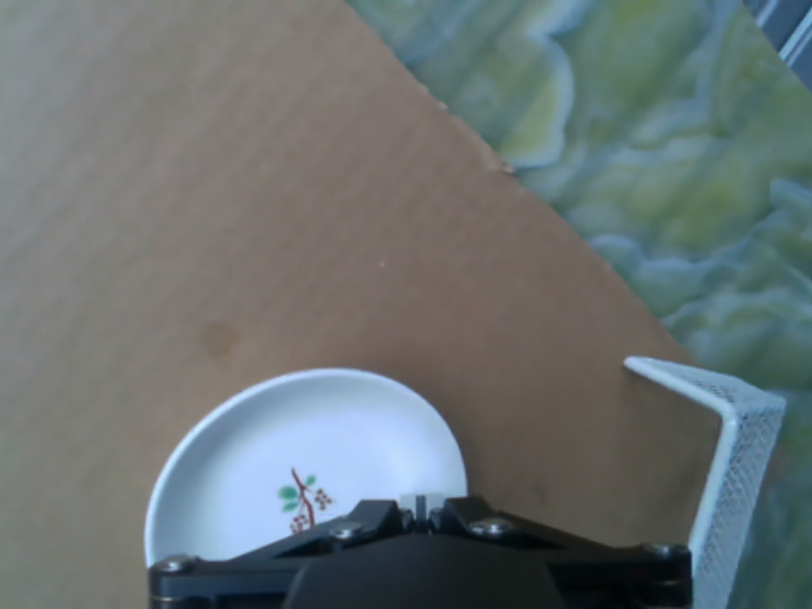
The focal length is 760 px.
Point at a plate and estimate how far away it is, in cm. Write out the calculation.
Location: (327, 438)
Edge pixels: (151, 495), (440, 417)
Apparent size = √((440 − 151)² + (495 − 417)²) = 299 px
Real size ≈ 8.3 cm
Distance from the camera = focal length × real size / apparent size = 760 × 8.3 / 299 = 21.1 cm
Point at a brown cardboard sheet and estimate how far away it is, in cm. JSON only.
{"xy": [219, 217], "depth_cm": 22.5}
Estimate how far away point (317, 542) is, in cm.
13.1
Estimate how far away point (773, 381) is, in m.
0.334
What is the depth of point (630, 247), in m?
0.291
